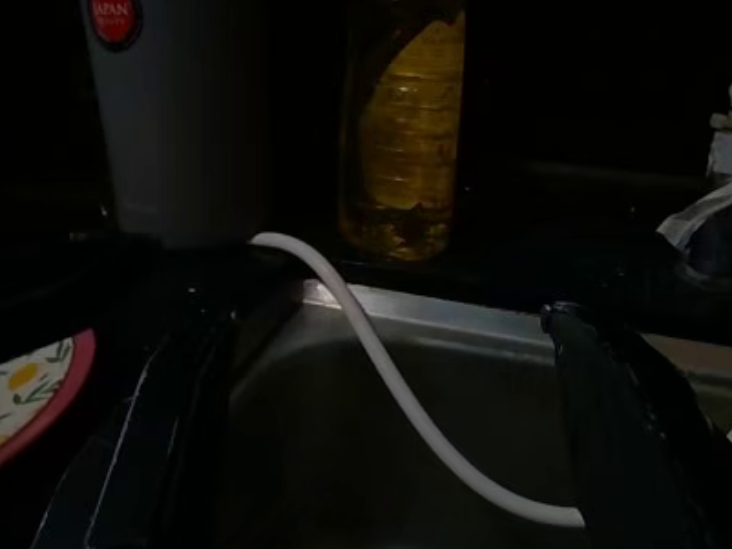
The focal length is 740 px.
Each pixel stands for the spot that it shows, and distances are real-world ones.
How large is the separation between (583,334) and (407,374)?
1.256 ft

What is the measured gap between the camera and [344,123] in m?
0.498

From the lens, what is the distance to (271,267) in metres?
0.489

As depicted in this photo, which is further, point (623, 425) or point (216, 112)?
point (216, 112)

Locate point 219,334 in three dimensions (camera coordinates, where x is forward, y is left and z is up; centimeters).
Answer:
(9.4, 1.9, -0.7)

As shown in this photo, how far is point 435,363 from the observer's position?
470mm

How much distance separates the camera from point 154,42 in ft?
1.410

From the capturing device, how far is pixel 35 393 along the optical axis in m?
0.330

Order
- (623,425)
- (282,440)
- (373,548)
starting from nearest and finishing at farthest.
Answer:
(623,425) < (282,440) < (373,548)

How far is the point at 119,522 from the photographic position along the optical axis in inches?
2.60

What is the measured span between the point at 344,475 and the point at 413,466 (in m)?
0.044

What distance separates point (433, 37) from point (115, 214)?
0.251m

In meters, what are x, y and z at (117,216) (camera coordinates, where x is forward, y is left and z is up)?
(0.548, 0.188, 0.045)

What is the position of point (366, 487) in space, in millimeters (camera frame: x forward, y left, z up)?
(488, 1, -137)

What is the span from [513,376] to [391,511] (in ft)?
0.409

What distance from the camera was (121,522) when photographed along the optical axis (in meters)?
0.066

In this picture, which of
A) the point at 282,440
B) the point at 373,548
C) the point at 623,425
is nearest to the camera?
the point at 623,425

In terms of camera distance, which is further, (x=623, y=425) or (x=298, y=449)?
(x=298, y=449)

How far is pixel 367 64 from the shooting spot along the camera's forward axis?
0.473 m

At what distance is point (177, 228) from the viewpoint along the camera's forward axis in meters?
0.484

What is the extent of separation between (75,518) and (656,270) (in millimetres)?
472

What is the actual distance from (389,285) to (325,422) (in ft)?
0.326

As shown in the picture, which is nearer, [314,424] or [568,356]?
[568,356]
